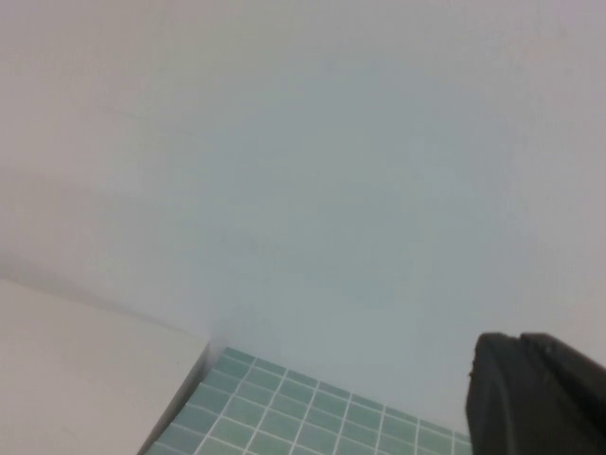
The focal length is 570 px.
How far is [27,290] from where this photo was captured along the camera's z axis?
89.0 centimetres

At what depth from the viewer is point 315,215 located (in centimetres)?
69.9

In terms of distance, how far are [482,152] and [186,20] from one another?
0.36 metres

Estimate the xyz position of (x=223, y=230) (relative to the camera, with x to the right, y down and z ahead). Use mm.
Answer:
(-95, -6, 742)

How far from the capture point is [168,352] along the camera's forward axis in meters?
0.79

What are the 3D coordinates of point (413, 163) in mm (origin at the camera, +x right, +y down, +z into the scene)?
(130, -80, 640)

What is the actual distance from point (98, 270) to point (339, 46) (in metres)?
0.46

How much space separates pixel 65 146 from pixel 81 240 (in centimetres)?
13.3

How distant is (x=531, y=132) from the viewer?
593 mm

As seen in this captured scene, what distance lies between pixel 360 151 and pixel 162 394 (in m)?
0.38

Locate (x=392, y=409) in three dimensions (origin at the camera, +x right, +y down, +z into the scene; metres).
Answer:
(0.131, 0.239, 0.793)

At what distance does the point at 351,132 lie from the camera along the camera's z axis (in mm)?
646

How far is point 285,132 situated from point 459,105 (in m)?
0.20

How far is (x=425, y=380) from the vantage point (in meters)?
0.74

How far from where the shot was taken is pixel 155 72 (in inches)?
26.95

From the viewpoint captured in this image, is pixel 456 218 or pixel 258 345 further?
pixel 258 345

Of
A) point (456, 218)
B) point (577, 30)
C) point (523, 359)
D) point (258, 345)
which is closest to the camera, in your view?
point (523, 359)

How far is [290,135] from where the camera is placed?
2.190ft

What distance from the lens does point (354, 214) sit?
0.68 m

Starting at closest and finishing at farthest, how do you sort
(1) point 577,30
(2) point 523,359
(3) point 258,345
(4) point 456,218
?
(2) point 523,359 < (1) point 577,30 < (4) point 456,218 < (3) point 258,345

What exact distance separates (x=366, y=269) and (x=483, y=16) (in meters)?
0.31

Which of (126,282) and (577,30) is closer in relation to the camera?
(577,30)

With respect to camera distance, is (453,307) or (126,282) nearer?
(453,307)
